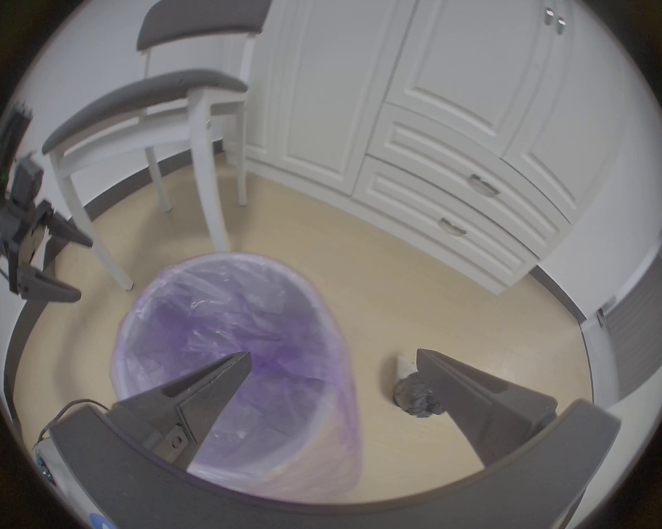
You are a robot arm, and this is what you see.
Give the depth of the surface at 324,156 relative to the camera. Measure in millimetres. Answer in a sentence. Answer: The distance from the camera to the surface at 324,156 is 628 mm.
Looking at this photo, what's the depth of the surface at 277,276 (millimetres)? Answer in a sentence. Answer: The range from the camera to the surface at 277,276 is 204 mm.
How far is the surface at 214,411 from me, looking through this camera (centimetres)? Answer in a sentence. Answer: The distance from the camera to the surface at 214,411 is 5.3 cm.
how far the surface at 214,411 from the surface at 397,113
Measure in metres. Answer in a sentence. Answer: The surface at 214,411 and the surface at 397,113 are 0.684 m apart.
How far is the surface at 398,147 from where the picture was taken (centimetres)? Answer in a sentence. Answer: Looking through the camera, the surface at 398,147 is about 49.0 cm away.
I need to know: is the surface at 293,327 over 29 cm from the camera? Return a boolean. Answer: false
